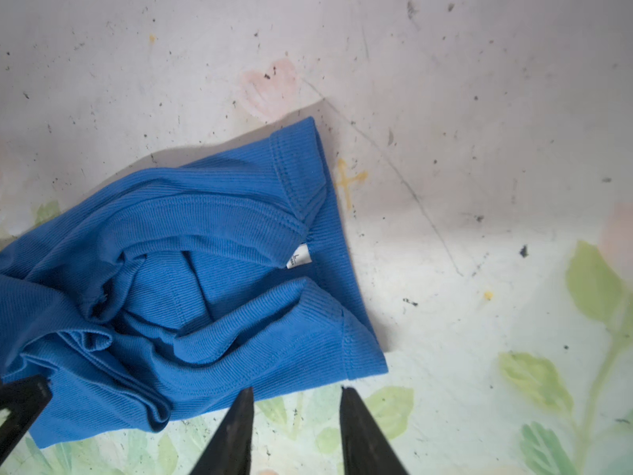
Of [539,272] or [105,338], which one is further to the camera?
[105,338]

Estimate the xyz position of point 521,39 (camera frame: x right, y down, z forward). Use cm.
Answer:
(9.0, -8.2, 12.9)

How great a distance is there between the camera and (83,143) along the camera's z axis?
192 millimetres

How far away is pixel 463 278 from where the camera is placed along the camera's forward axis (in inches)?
5.88

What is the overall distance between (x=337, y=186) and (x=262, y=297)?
75 mm

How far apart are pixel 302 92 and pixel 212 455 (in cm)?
15.6

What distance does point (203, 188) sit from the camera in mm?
158

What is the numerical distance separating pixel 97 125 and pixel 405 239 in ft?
0.739

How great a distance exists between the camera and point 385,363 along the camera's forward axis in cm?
15.3

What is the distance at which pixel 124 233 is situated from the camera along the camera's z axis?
0.551 feet

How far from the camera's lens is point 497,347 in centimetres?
15.1

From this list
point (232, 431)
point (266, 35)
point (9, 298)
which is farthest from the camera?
point (9, 298)

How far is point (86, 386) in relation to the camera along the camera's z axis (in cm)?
18.6

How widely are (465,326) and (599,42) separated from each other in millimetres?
131

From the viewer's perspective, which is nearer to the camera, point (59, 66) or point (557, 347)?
point (557, 347)

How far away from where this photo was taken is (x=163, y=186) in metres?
0.159

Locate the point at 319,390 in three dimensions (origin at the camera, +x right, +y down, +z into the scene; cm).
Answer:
(0.1, 10.0, 18.1)
